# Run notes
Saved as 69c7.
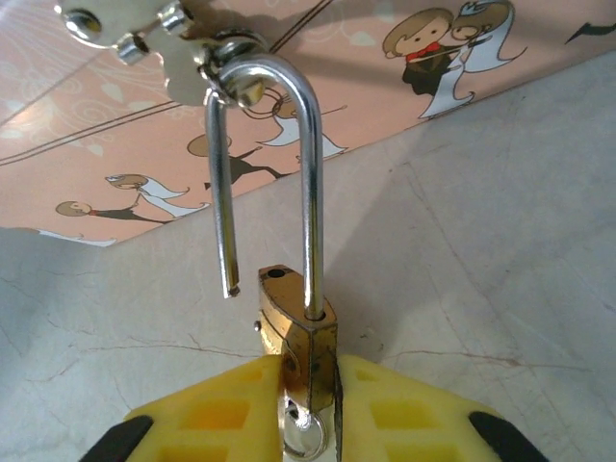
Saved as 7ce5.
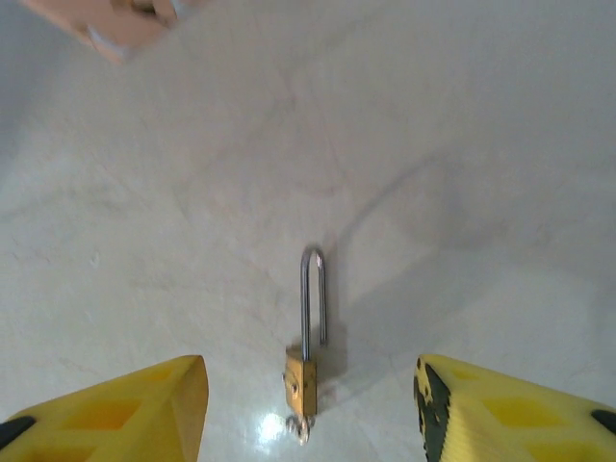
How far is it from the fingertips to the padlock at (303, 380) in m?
0.09 m.
